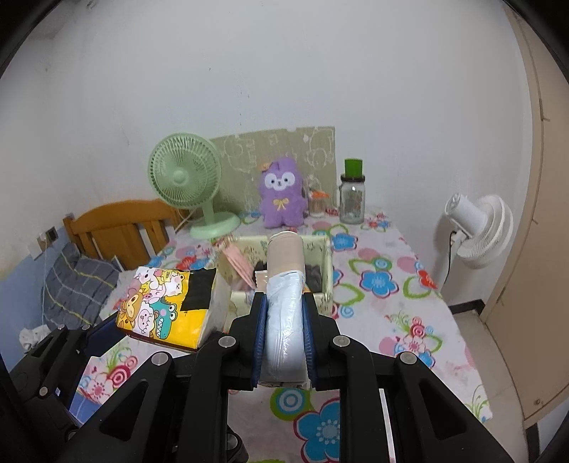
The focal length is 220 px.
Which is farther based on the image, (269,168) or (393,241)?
(269,168)

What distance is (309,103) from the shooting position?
22.85 inches

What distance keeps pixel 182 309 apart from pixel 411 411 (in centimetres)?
11.5

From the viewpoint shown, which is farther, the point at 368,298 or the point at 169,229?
the point at 169,229

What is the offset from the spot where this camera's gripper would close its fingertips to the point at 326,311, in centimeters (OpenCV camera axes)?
(5.4, 4.9, 13.5)

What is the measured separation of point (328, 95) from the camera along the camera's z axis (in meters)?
0.560

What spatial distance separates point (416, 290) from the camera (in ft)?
1.181

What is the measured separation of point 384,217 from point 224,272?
517 mm

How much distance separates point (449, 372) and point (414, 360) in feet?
0.902

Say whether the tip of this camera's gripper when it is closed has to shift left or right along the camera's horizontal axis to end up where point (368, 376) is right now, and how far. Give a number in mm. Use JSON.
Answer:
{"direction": "right", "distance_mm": 27}

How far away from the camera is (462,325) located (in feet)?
3.048

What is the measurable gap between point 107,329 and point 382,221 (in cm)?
67.7

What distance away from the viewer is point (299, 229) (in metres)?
0.624

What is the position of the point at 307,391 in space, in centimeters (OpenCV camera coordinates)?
(3.2, 18.9, 23.5)

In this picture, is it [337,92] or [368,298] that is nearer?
[368,298]

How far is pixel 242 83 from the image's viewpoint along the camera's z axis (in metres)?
0.553

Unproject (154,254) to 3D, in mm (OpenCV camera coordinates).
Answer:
(-604, 48, 906)

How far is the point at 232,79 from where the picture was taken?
0.545 metres

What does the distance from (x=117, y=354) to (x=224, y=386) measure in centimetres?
38.7

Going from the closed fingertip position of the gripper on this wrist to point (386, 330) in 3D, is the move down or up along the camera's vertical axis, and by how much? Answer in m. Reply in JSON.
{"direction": "down", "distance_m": 0.100}

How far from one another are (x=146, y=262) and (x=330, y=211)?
2.855ft

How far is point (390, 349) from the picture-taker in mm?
268

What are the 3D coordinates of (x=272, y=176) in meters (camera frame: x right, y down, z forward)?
(-0.032, -0.204, 0.639)

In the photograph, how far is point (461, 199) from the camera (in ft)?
1.726

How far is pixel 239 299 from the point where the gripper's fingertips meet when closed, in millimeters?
156

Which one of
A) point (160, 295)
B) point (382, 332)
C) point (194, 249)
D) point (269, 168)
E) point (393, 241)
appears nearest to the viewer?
point (160, 295)

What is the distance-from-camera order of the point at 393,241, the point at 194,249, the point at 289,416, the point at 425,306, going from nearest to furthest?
1. the point at 289,416
2. the point at 425,306
3. the point at 393,241
4. the point at 194,249
